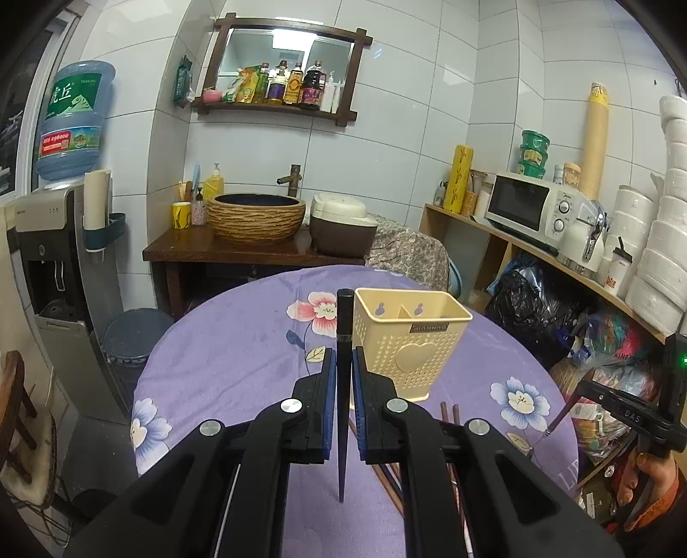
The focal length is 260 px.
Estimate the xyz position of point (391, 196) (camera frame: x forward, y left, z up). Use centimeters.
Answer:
(131.5, -24.8, 48.1)

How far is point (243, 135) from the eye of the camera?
98.6 cm

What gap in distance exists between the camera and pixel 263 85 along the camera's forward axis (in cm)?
84.2

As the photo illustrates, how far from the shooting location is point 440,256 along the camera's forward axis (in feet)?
3.295

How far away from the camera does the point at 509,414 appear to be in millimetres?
339

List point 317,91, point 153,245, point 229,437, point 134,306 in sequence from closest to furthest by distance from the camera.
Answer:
point 229,437 < point 153,245 < point 134,306 < point 317,91

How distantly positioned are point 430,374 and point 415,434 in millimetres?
301

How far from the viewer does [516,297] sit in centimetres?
76.0

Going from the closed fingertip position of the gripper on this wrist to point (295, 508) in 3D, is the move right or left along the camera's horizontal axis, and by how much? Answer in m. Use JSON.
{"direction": "left", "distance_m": 0.049}

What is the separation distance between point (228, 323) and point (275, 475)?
1.444ft

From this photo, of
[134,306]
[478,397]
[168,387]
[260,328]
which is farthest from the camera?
[134,306]

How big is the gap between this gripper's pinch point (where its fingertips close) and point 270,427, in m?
0.070

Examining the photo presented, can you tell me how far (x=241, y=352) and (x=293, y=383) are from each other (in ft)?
0.332

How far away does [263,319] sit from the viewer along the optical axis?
47.6cm

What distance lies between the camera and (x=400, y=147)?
47.30 inches

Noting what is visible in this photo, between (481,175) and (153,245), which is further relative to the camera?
(481,175)

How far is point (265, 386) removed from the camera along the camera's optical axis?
0.337m

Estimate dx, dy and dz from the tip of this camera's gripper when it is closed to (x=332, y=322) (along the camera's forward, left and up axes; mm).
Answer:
(380, 22, -32)

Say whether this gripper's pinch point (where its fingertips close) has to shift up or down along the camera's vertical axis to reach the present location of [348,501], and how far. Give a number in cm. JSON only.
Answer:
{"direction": "down", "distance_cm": 18.7}

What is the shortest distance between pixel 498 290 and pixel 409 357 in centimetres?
74.4

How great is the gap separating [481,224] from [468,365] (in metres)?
0.773

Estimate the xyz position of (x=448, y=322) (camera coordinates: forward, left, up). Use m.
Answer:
(0.288, -0.121, -0.040)

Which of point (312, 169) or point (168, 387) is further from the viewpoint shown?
point (312, 169)

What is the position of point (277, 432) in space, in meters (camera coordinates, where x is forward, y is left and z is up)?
(0.062, 0.018, -0.039)

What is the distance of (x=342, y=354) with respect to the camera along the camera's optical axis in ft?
0.371

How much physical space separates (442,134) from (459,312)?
51.76 inches
